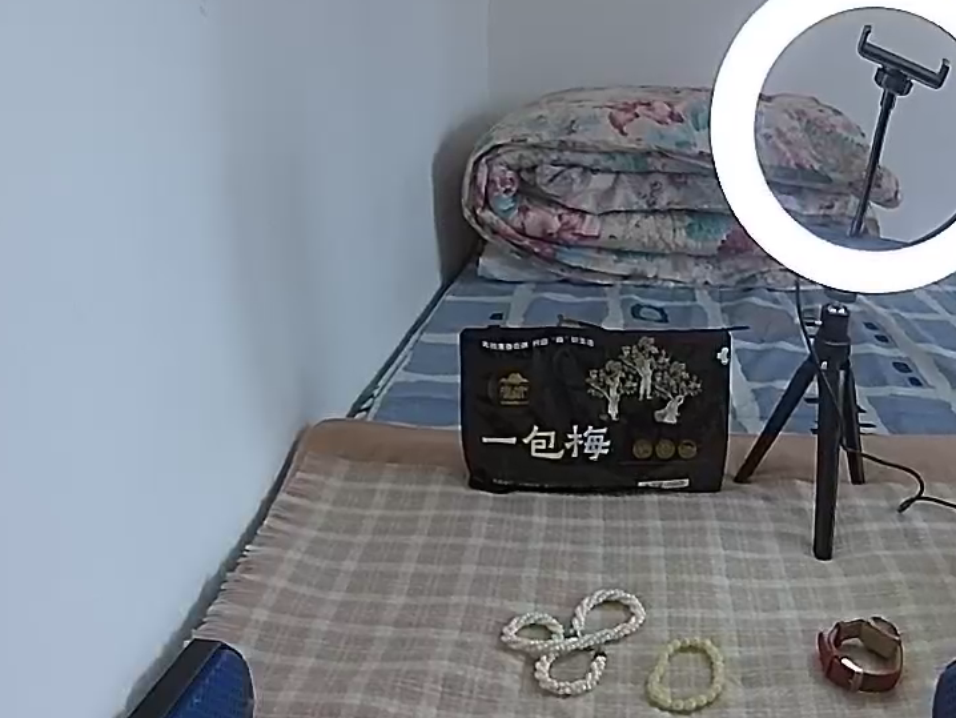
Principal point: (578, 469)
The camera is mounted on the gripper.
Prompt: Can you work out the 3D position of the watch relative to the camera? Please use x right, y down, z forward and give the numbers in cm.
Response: (19.8, 17.1, 52.1)

